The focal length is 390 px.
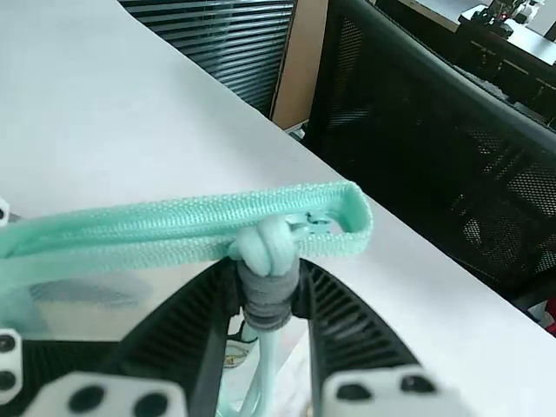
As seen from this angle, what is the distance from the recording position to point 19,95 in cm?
42.6

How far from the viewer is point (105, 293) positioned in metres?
0.314

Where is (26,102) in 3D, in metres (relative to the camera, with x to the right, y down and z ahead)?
(-0.279, -0.114, 0.421)

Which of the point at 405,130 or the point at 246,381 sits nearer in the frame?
the point at 246,381

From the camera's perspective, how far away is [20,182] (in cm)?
35.4

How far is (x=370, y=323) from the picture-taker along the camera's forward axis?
0.099 meters

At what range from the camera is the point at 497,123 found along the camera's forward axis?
1.238 ft

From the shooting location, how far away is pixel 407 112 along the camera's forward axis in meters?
0.467

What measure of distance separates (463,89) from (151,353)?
1.240 feet

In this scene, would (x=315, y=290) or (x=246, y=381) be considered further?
(x=246, y=381)

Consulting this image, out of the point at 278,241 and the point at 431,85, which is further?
the point at 431,85

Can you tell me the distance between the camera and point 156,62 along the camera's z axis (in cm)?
55.2

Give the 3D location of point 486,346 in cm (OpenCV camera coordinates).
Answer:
(20.5, 14.0, 40.2)

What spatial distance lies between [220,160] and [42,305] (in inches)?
9.21

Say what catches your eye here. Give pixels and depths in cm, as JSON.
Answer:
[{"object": "grey bead", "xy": [265, 304], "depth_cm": 12.3}]

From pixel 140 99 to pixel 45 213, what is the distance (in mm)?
203

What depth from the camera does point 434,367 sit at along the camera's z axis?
1.201 feet

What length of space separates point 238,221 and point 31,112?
0.396m
